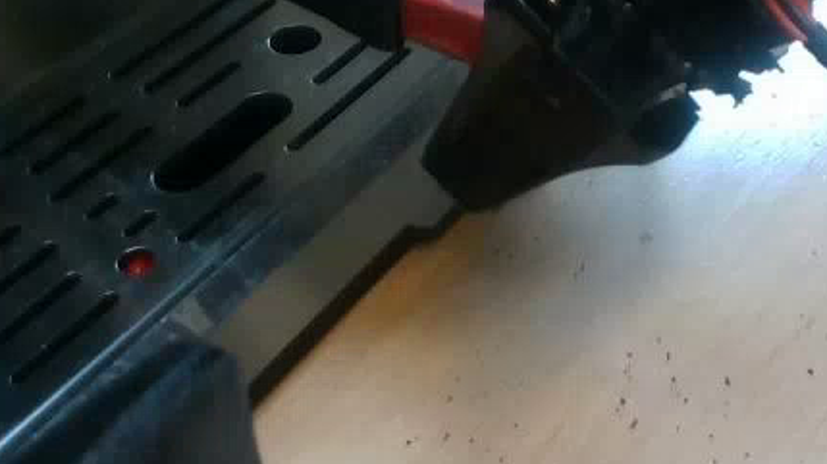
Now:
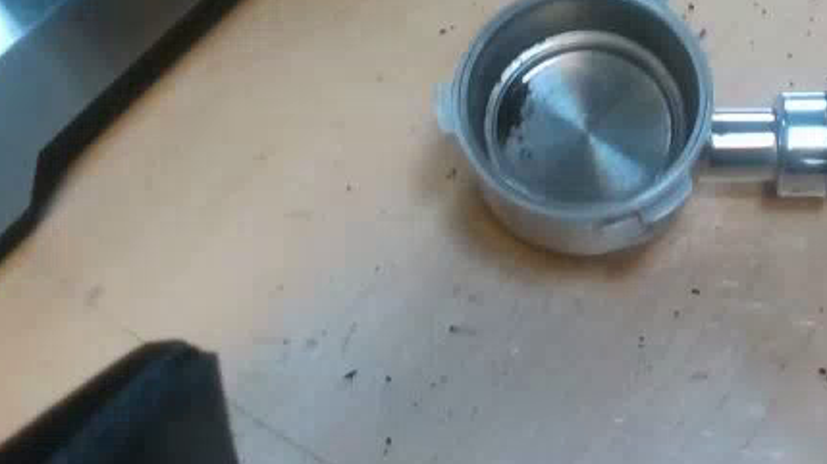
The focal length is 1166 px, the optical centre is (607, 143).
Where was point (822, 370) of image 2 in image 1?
out of view
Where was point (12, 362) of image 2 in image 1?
out of view
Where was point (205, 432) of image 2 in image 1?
on the gripper
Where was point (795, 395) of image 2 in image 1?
out of view
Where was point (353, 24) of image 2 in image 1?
[331, 442]
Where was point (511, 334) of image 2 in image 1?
out of view
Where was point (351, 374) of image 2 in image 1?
out of view
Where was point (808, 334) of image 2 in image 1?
out of view
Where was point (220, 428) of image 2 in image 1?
on the gripper
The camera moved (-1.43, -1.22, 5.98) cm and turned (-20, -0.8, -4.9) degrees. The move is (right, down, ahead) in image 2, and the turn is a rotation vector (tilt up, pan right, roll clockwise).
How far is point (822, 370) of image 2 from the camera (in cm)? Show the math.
In image 1: out of view, so can't triangulate
Estimated depth ≈ 27.3 cm
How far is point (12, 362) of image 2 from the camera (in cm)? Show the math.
In image 1: out of view, so can't triangulate
Estimated depth ≈ 25.9 cm
